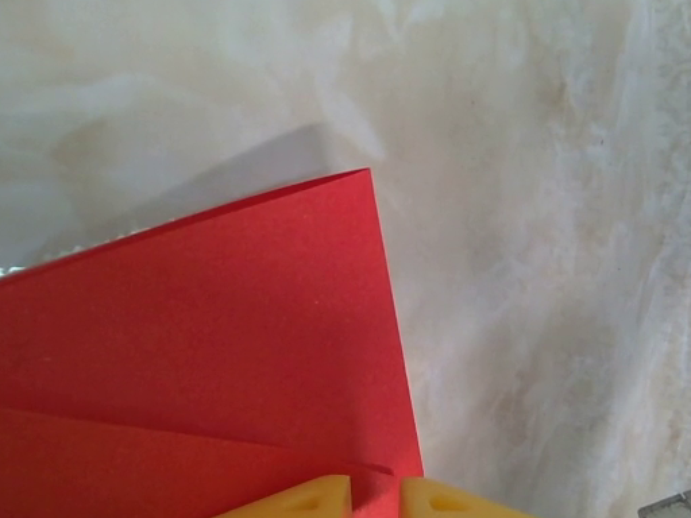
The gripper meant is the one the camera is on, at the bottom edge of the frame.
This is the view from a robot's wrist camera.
I need to know whether the red paper seen at (239, 320) is less than 10 cm from the hand's fingertips.
Yes.

